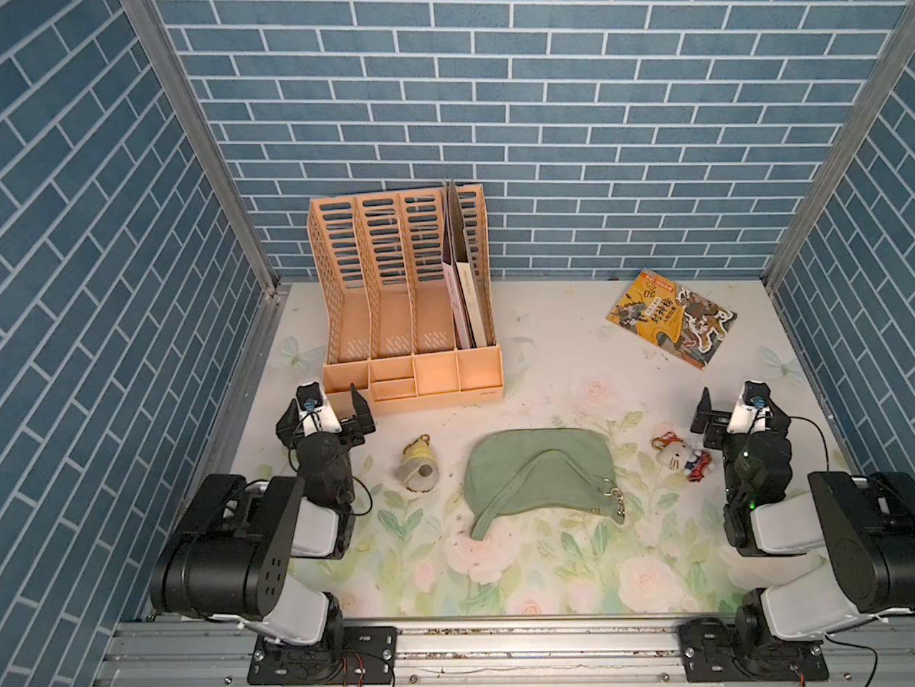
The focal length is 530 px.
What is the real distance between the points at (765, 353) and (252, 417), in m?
1.045
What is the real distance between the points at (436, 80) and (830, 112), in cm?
71.2
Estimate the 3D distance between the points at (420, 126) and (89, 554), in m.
0.835
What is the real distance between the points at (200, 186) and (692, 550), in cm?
108.8
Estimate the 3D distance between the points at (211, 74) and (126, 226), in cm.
30.8
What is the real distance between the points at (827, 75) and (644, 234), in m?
0.423
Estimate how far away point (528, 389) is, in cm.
105.3
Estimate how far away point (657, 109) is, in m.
0.948
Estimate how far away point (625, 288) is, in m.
1.226
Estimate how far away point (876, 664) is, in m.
0.679
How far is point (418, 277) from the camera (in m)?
1.175
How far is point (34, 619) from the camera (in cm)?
63.5
